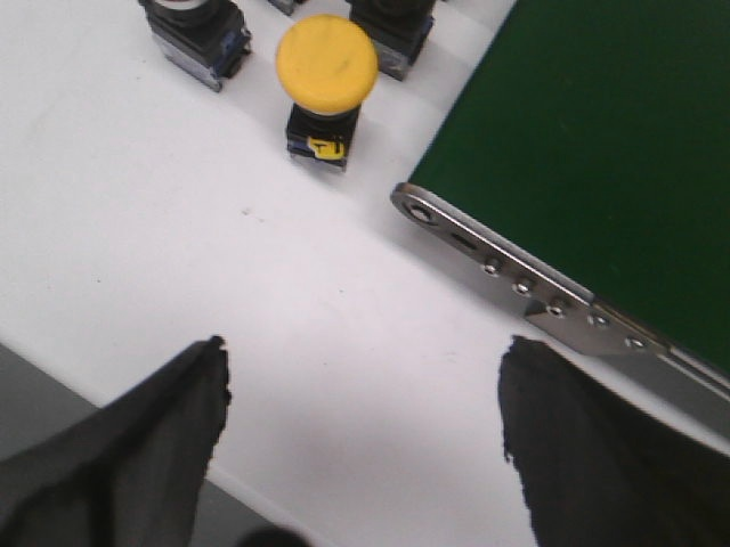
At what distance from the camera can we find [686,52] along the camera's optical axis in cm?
23.0

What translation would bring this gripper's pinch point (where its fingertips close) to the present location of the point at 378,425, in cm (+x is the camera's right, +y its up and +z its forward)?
(0.6, -4.8, 14.5)

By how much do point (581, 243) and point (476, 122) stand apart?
60 mm

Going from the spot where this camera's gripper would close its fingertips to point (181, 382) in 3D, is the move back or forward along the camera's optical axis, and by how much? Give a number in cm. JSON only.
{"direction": "back", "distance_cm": 2.5}

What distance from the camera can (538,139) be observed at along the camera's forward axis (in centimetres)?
21.7

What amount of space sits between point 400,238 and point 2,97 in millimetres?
204

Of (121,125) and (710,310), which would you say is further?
(121,125)

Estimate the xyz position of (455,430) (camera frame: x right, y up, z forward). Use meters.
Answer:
(0.042, -0.084, 0.264)

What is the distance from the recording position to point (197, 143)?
10.96 inches

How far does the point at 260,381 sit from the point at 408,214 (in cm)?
10.5

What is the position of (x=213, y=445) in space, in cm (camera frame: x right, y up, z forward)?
(-2.8, -3.6, 10.6)

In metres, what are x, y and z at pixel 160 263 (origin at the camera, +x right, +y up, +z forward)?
(-0.097, -0.006, 0.266)

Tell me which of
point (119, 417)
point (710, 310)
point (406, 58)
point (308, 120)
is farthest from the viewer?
point (406, 58)

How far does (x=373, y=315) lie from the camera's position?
0.27 metres

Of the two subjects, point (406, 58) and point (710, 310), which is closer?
point (710, 310)

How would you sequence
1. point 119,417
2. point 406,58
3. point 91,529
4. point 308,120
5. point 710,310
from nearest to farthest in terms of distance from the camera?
point 91,529
point 119,417
point 710,310
point 308,120
point 406,58

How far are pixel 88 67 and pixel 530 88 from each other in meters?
0.21

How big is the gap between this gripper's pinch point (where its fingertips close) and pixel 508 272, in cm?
11.8

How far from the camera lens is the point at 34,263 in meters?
0.26

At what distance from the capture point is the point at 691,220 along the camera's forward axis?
8.51 inches

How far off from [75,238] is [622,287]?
0.24 m

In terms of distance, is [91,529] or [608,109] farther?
[608,109]

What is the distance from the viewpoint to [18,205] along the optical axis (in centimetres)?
26.5

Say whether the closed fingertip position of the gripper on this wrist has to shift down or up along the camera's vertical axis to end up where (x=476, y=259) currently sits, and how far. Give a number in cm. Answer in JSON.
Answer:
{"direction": "up", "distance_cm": 2.9}

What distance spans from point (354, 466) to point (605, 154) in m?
0.17

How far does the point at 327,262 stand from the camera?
27.3 cm

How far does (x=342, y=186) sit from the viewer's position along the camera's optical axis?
0.922ft
